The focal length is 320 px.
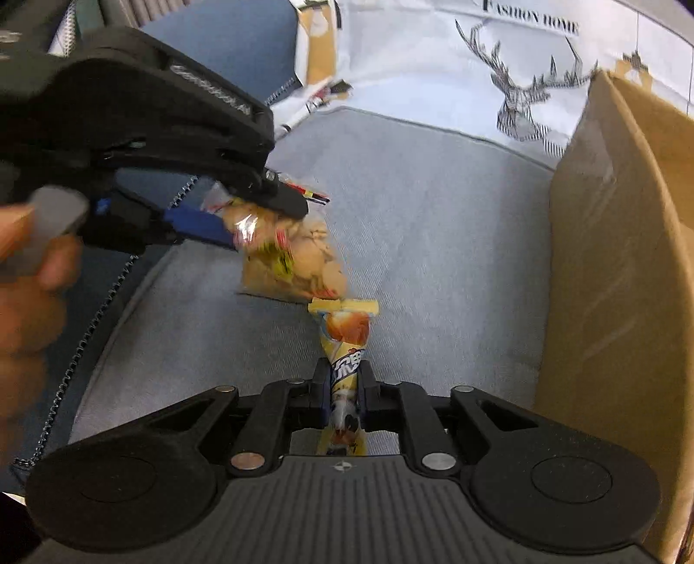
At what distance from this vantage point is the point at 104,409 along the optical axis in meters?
0.169

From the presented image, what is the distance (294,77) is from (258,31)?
85mm

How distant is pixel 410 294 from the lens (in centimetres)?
20.3

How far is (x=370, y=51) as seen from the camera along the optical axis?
347 millimetres

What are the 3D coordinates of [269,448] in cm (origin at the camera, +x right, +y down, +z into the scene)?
(-1.5, 3.3, 6.0)

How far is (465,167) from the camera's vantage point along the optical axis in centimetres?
25.4

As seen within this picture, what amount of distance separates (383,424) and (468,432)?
0.090 ft

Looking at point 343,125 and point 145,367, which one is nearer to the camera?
point 145,367

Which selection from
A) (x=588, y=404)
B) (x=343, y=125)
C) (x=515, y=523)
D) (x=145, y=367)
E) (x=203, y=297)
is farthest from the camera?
(x=343, y=125)

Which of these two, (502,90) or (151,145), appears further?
(502,90)

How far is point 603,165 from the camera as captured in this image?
13.1 centimetres

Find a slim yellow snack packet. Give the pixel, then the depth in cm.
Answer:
(345, 347), 12.9 cm

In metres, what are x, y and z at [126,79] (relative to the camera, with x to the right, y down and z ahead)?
(-0.069, -0.068, 0.068)

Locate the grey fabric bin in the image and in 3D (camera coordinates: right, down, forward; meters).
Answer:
(434,226), at (0.066, -0.048, 0.227)

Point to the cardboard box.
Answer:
(616, 260)

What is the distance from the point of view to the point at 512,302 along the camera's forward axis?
0.193m

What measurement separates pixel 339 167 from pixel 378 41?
239mm

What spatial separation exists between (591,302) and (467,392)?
101mm

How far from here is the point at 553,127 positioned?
0.929 ft

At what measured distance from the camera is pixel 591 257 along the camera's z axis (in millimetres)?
138
